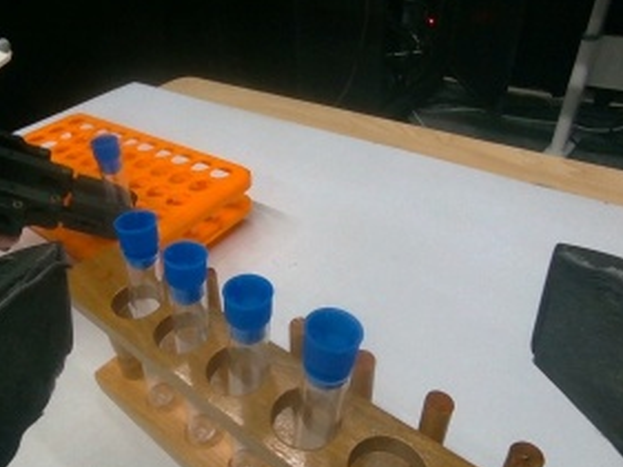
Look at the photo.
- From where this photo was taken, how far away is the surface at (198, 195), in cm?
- About 33.6 cm from the camera.
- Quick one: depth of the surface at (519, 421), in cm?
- It's 25.1 cm away.
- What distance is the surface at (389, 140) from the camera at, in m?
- The camera is 0.545 m from the surface at (389, 140).
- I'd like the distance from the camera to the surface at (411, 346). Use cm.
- About 29.0 cm from the camera.
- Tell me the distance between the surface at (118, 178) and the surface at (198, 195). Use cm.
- Straight line: 6.9 cm.
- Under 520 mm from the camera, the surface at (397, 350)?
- yes
